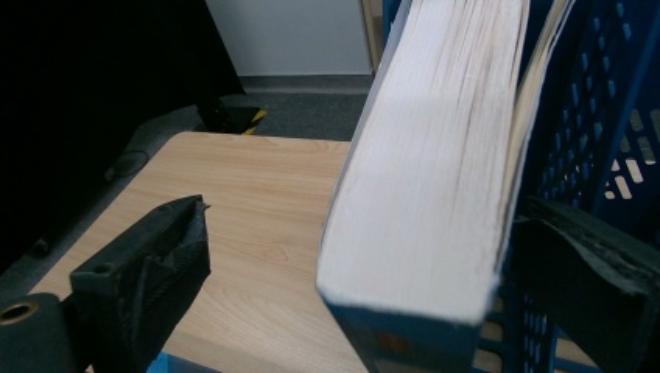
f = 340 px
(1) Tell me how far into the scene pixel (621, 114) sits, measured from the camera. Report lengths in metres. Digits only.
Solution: 0.117
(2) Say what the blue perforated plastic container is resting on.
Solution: The light wood-grain table
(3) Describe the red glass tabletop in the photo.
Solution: The tabletop isn't red glass; it is light brown with a wood-grain look.
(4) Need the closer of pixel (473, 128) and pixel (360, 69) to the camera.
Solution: pixel (473, 128)
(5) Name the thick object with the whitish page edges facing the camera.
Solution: It is a thick book.
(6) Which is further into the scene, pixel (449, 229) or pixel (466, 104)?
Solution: pixel (466, 104)
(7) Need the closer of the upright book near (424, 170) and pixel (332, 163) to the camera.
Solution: upright book near (424, 170)
